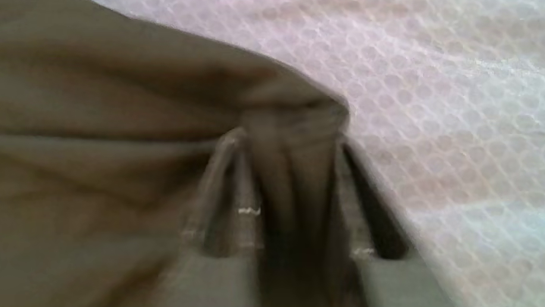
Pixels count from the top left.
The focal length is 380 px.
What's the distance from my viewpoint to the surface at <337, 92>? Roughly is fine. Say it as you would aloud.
fifteen centimetres
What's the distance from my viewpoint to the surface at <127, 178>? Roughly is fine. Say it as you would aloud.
fifteen centimetres
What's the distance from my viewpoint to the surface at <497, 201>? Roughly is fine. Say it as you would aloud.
fourteen centimetres
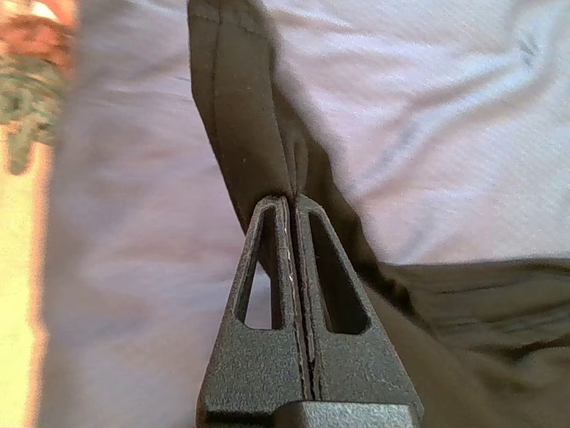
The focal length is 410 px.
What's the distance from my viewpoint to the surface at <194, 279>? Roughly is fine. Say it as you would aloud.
twenty-four centimetres
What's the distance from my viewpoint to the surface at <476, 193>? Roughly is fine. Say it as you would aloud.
thirty-one centimetres
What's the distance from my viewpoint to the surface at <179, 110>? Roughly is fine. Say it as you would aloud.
twenty-seven centimetres
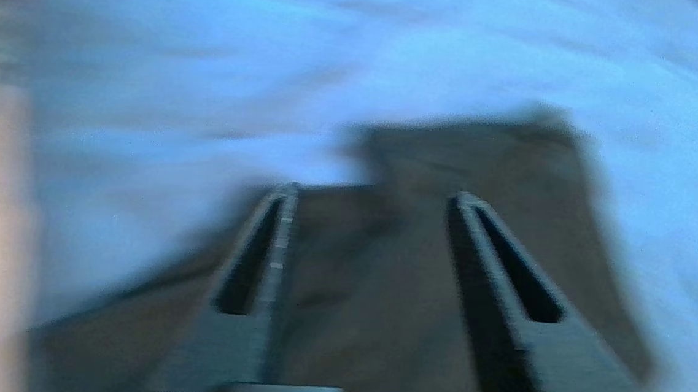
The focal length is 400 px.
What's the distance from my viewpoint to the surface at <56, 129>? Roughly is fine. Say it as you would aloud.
twenty-six centimetres
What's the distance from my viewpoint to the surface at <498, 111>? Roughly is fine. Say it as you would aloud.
forty centimetres
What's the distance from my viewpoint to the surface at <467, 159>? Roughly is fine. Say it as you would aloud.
thirty-seven centimetres
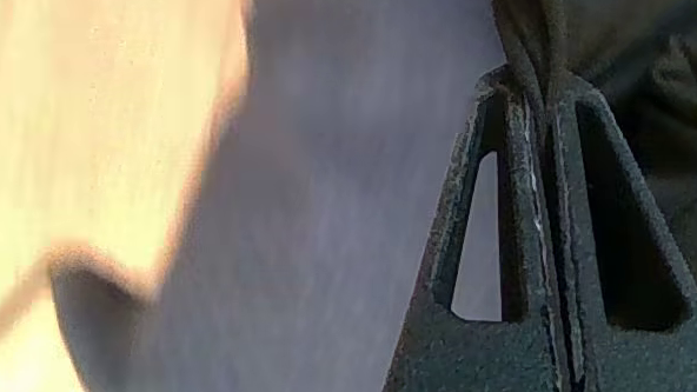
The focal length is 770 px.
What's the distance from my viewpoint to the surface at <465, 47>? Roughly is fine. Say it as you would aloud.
eighteen centimetres
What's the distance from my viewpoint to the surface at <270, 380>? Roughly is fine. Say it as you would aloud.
twenty-one centimetres
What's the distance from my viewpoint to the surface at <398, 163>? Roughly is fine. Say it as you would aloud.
nineteen centimetres
